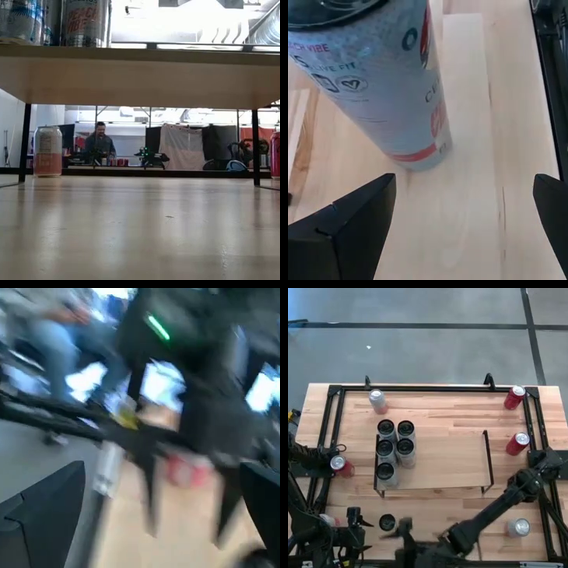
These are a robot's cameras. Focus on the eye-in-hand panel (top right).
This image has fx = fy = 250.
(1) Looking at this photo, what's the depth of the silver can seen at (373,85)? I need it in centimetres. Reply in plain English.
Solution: In camera coordinates, the silver can seen at (373,85) has a depth of 10 cm.
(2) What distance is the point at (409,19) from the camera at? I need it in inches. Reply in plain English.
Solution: The point at (409,19) sits 3 in from the camera.
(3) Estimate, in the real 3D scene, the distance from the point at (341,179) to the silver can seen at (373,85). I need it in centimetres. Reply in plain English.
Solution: The real-world distance between the point at (341,179) and the silver can seen at (373,85) is approximately 14 cm.
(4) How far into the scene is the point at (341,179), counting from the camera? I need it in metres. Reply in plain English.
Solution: The z-distance from the camera to the point at (341,179) is 0.22 m.
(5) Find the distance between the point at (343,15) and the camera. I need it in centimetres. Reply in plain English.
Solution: The depth of the point at (343,15) is 8 cm.
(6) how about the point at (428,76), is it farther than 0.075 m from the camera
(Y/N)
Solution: Y.
